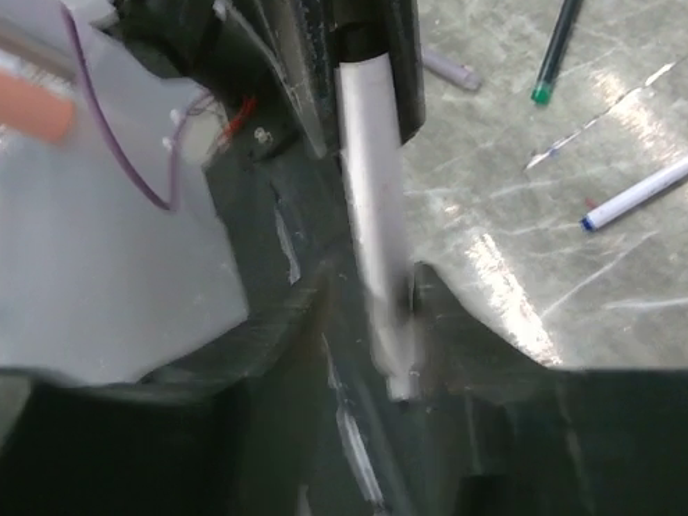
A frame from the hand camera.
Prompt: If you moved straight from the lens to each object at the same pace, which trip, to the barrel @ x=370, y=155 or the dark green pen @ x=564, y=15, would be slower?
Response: The dark green pen.

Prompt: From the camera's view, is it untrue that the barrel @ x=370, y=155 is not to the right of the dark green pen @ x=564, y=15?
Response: No.

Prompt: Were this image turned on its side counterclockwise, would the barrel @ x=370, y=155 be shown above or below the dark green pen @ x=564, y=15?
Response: Below.

